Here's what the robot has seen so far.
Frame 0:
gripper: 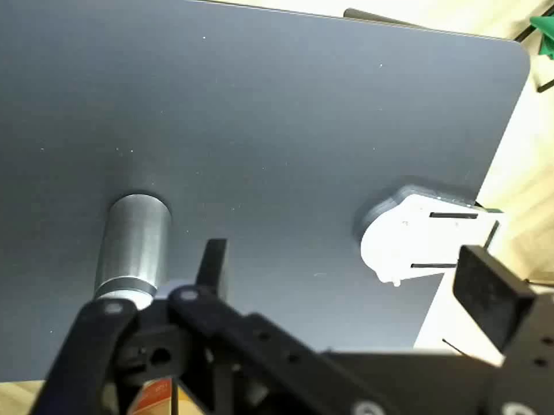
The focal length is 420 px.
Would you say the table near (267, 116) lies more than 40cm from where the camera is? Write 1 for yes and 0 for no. 1
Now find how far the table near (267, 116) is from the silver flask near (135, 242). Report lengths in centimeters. Approx. 26.2cm.
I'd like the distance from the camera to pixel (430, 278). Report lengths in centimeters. Approx. 87.1cm.
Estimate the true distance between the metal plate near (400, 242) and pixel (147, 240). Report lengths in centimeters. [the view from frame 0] Approx. 45.4cm.
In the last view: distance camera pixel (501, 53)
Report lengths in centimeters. Approx. 65.6cm.
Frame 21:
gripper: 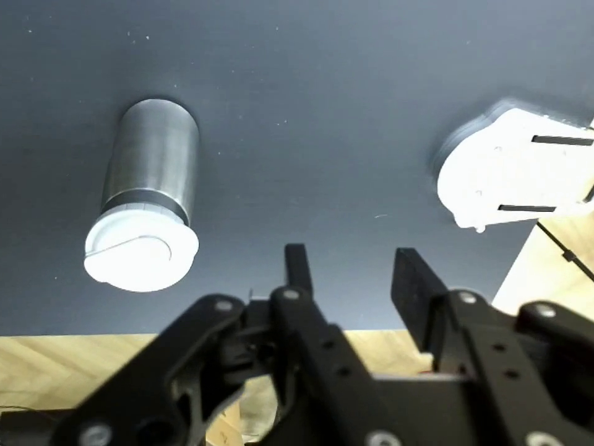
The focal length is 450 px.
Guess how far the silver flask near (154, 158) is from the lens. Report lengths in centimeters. Approx. 43.2cm.
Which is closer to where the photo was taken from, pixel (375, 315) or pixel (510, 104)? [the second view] Pixel (510, 104).
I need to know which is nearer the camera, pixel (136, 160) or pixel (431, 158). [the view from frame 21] Pixel (136, 160).
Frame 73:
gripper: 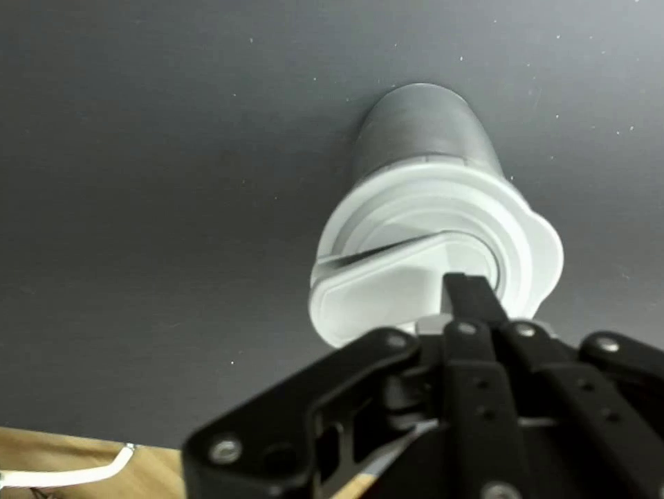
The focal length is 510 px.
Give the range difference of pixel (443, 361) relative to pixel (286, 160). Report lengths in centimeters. Approx. -30.7cm.
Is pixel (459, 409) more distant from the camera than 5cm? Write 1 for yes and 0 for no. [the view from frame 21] 1
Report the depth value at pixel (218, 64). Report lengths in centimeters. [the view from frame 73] Approx. 40.0cm.
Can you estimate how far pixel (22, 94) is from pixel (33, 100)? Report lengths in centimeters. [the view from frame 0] Approx. 1.4cm.
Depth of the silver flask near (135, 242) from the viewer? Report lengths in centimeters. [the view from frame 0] Approx. 54.6cm.
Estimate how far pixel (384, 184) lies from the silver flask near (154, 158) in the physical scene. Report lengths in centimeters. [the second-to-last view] Approx. 35.2cm.
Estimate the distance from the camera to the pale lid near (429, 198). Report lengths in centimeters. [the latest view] Approx. 17.9cm.
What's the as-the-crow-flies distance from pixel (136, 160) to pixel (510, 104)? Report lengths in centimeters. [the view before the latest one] Approx. 49.0cm.
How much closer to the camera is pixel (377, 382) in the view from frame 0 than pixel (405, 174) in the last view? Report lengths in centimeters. 9.4cm.
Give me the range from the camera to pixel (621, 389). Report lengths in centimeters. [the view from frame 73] Approx. 10.8cm.
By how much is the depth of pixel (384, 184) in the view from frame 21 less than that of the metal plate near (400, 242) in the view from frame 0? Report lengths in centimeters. 11.3cm.
